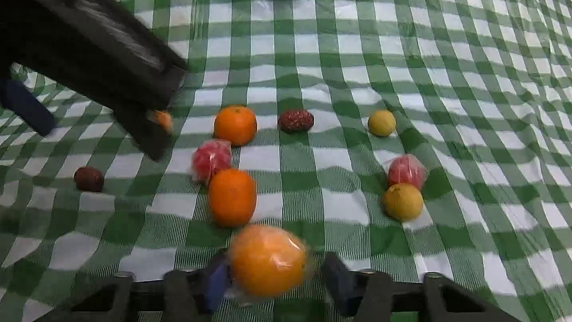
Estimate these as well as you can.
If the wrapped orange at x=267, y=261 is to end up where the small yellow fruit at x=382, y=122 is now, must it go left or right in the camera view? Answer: right
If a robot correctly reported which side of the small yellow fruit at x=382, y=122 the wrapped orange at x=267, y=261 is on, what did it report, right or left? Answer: left
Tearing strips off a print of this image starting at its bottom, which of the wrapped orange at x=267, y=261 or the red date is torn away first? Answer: the wrapped orange
